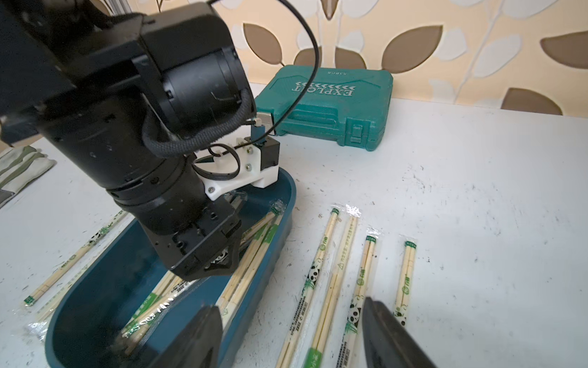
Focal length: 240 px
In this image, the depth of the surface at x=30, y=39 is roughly nine centimetres.
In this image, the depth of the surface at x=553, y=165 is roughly thirty-six centimetres.
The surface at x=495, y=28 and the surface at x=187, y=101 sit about fifty-three centimetres from each other.
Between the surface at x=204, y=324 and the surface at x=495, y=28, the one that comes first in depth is the surface at x=204, y=324.
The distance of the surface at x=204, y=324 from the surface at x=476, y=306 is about twenty-seven centimetres.
